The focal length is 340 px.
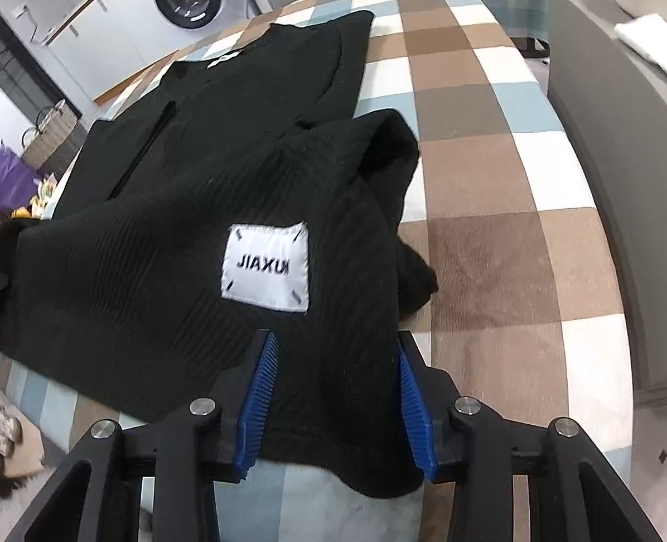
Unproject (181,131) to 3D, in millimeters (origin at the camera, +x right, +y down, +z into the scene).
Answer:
(-168, -153, 328)

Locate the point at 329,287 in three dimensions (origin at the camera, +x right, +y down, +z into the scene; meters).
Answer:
(-0.001, 0.006, 0.116)

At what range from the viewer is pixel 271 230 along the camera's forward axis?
17.6 cm

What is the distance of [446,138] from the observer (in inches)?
8.42

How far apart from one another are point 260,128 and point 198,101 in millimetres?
146

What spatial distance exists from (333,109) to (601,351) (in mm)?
254

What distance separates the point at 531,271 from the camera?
0.509ft

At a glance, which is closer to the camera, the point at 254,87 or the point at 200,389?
the point at 200,389

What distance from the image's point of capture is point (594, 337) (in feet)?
0.42

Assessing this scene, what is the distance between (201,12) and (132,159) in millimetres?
2325

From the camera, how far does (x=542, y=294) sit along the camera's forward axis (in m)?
0.15

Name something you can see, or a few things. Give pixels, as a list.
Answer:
- grey sofa [651, 186]

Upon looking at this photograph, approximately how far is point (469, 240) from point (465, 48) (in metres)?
0.23

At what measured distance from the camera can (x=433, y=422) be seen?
0.07 meters

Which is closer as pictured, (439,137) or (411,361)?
(411,361)

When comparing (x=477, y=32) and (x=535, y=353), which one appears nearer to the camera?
(x=535, y=353)

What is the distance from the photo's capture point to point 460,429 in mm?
71

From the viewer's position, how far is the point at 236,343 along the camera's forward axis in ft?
0.57
